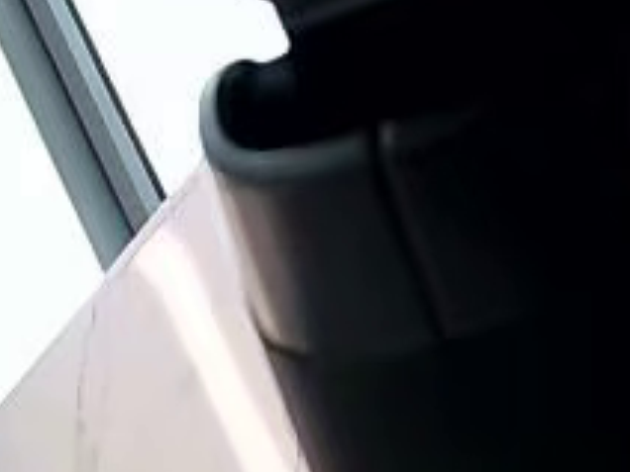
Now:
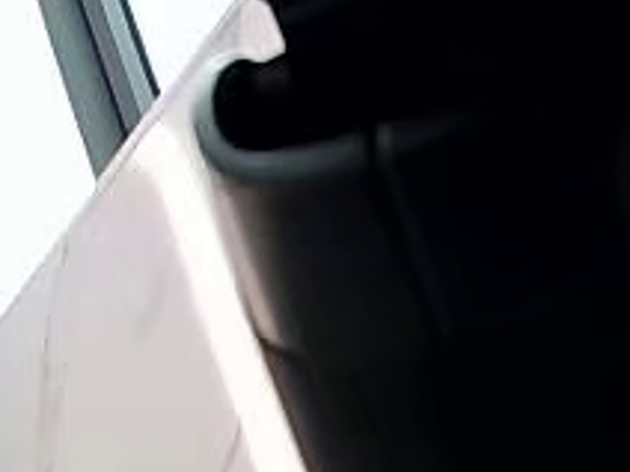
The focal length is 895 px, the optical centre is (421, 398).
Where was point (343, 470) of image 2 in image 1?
on the gripper
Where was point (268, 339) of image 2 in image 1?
on the gripper
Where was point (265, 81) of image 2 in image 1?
on the gripper
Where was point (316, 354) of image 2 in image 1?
on the gripper
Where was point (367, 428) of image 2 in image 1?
on the gripper
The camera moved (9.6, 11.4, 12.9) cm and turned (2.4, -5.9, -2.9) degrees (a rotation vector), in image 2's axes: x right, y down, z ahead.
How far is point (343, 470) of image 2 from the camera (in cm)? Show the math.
In image 1: it moves with the camera, so can't triangulate
Depth ~ 5.5 cm
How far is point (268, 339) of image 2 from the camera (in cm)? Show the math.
In image 1: it moves with the camera, so can't triangulate
Depth ~ 5.5 cm
